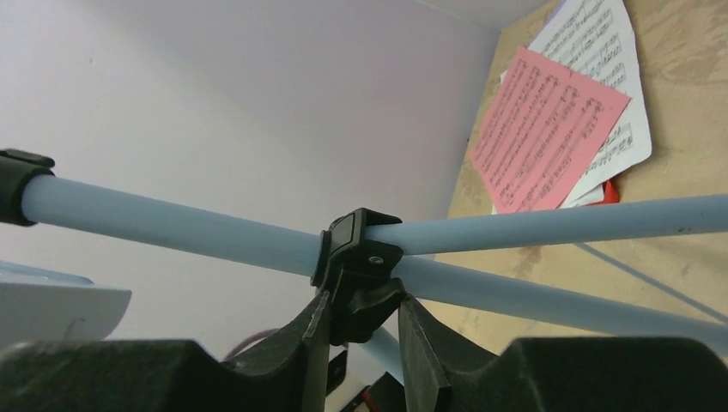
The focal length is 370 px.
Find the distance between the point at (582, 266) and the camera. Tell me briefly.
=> Relative to the camera, the point at (582, 266) sits at a depth of 388mm.
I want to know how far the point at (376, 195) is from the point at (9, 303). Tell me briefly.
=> The Euclidean distance from the point at (376, 195) to the point at (9, 303) measures 597mm.
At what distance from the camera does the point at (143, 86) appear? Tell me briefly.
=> The distance between the lens and the point at (143, 86) is 650mm.
